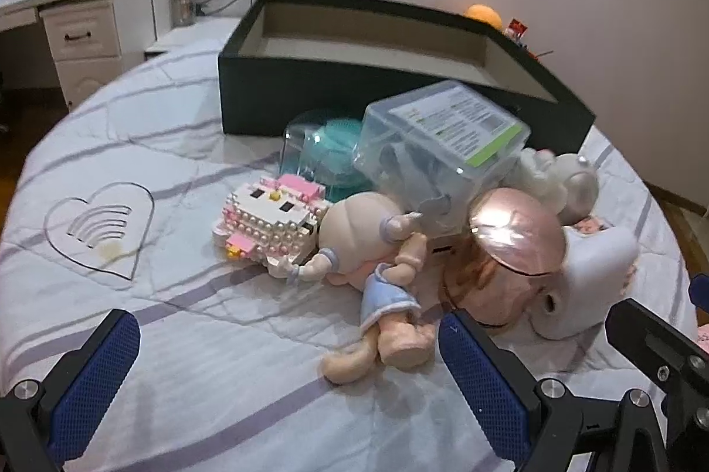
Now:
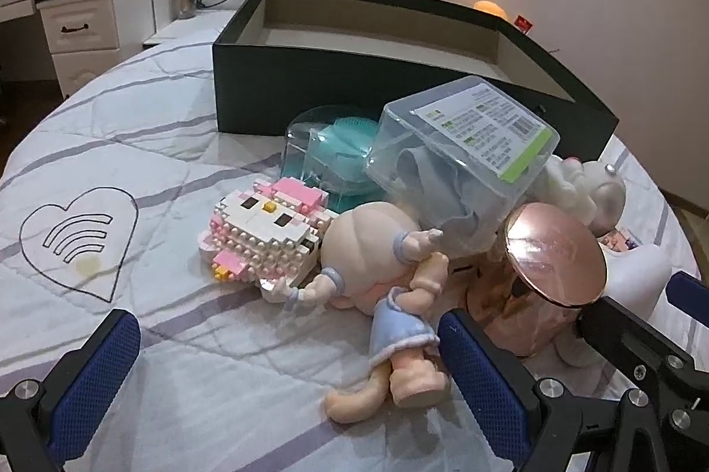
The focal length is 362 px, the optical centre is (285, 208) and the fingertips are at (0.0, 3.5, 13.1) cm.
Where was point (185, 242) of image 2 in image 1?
[197, 228]
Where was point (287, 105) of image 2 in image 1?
[284, 109]
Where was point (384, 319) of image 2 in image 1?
[372, 290]
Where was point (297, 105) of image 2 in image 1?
[294, 109]
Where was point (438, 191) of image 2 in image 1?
[417, 179]
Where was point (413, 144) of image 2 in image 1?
[394, 140]
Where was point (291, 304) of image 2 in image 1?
[293, 279]
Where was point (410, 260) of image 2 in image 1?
[394, 240]
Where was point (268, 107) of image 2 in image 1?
[268, 111]
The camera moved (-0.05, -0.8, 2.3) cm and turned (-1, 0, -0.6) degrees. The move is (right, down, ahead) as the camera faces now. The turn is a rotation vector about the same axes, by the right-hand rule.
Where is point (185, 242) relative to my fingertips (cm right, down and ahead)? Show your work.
Match in image 1: (197, 228)
Lens distortion: small
Corrected for the turn = (197, 228) rotated by (1, 0, 0.6) degrees = (197, 221)
Parallax in y = 221 - 242 = -21 px
Pixels from centre = 221 - 208 = 13 px
Depth = (focal length * move down - pixels from centre * move ahead) / parallax = (362 * (-0.8) - 13 * 2.3) / (-21) = (-289.6 - 29.9) / (-21) = -319.5 / (-21) = 15.2 cm
Right of the camera ~ -4.4 cm
Down from the camera ~ 1.5 cm
From the fingertips = (right, down, depth) - fingertips = (-4.4, 1.5, 15.2) - (0.0, 3.5, 13.1) = (-4.4, -2.0, 2.1) cm
Between the fingers? no
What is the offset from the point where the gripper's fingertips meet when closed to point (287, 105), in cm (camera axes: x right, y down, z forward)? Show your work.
Match in image 1: (284, 109)
Lens distortion: small
Corrected for the turn = (284, 109) rotated by (1, 0, 0.6) degrees = (285, 102)
Parallax in y = 102 - 105 = -3 px, too small to triangulate
Estimated depth ~ 19.8 cm
Right of the camera ~ 0.1 cm
Down from the camera ~ -5.8 cm
From the fingertips = (right, down, depth) - fingertips = (0.1, -5.8, 19.8) - (0.0, 3.5, 13.1) = (0.1, -9.3, 6.7) cm
Between the fingers? no
